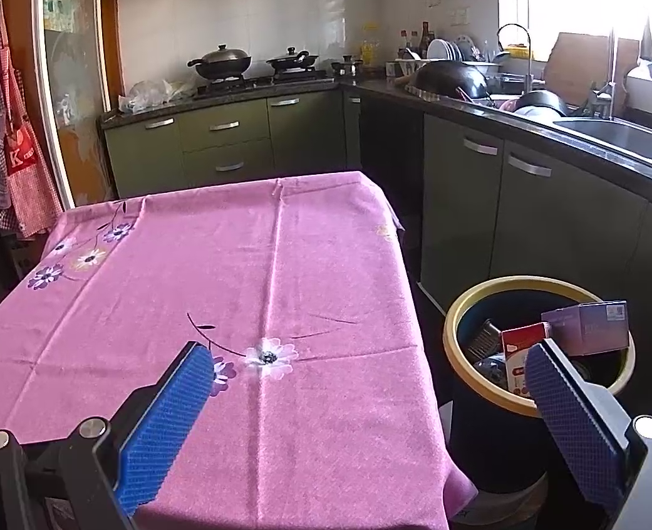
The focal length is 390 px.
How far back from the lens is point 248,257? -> approximately 50 centimeters
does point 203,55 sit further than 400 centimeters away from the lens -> no
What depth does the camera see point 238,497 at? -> approximately 22 centimeters
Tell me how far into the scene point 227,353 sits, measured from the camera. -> approximately 35 centimeters
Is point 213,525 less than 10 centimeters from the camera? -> no
